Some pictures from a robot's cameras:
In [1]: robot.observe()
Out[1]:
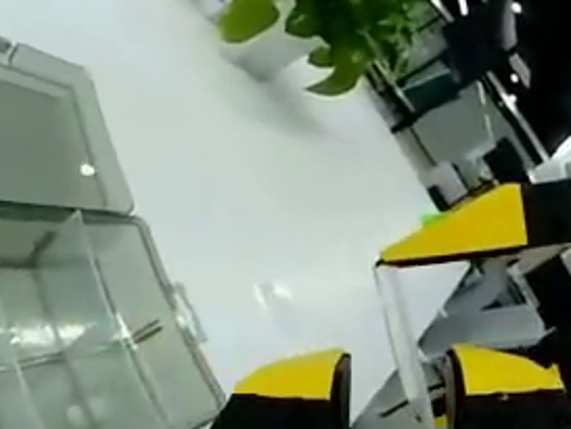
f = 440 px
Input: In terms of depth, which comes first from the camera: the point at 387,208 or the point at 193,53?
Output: the point at 193,53
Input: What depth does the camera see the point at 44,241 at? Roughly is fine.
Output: 20 cm
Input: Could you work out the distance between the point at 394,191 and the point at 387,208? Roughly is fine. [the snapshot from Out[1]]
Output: 18 cm
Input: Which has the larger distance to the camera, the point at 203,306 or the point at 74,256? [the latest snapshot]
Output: the point at 203,306
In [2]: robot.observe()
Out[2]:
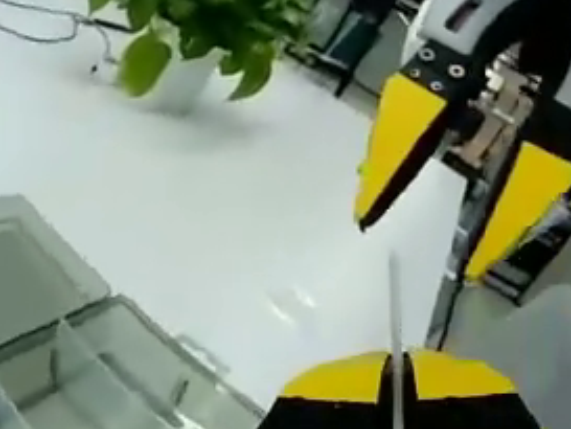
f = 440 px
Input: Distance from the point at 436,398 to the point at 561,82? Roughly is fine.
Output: 11 cm
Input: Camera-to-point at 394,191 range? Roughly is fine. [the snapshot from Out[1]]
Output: 115 cm
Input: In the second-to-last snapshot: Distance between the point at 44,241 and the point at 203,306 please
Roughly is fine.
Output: 14 cm
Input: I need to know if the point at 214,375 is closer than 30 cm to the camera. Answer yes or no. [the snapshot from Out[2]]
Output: yes
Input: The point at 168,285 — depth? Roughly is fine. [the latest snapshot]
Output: 34 cm
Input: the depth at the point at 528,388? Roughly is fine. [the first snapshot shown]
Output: 8 cm
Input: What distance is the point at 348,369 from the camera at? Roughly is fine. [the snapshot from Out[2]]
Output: 10 cm
